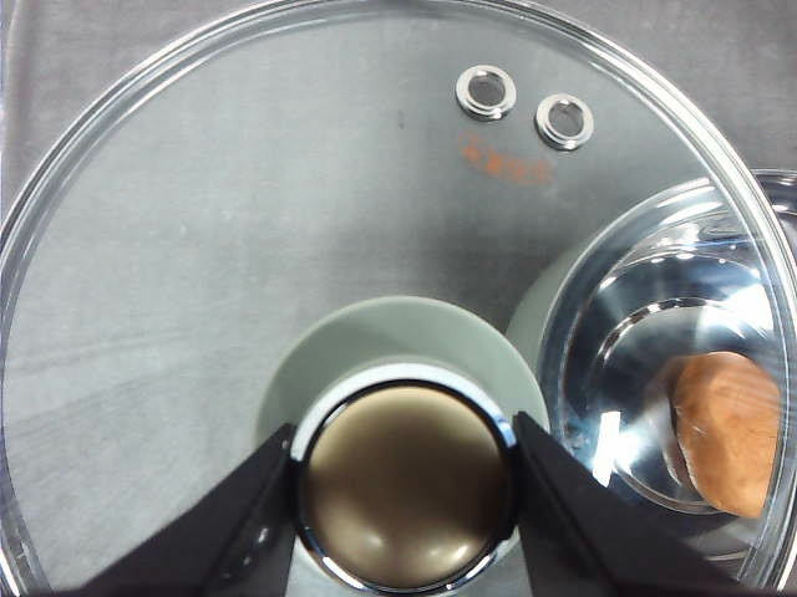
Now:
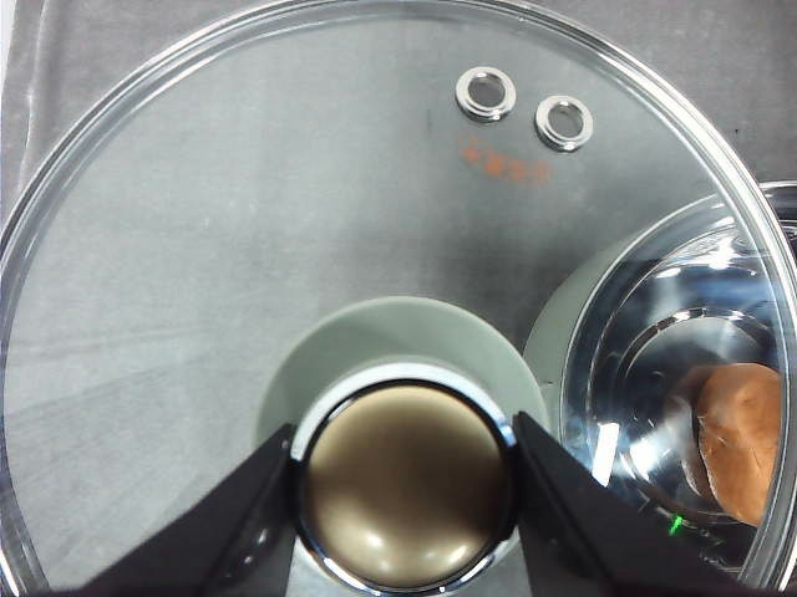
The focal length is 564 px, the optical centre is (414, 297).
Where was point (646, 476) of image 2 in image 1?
[627, 469]
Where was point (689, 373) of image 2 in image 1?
[665, 364]
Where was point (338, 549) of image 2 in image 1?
moved
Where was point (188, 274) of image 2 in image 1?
[166, 283]
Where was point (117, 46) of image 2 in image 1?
[87, 57]
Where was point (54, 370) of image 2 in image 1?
[35, 384]
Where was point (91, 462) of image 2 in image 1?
[75, 474]
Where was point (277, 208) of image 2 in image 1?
[252, 213]
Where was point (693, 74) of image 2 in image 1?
[663, 63]
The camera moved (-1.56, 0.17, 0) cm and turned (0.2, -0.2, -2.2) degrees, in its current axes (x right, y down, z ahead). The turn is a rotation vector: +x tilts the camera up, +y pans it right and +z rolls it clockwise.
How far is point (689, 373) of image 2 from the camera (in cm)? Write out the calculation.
Match in image 1: (665, 364)
Lens distortion: small
Corrected for the turn = (665, 364) rotated by (-0.2, 0.2, 2.2) degrees = (665, 376)
Disparity in x = 665 - 689 = -24 px
Pixels from centre = 665 - 414 = 251 px
Depth = (focal length × move right - pixels from centre × move ahead) / disparity = (564 × (-1.56) - 251 × 0) / (-24) = (-879.84 - 0) / (-24) = -879.84 / (-24) = 36.7 cm
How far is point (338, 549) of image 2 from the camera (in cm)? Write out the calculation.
Match in image 1: it moved, so can't triangulate
Depth ≈ 10.1 cm
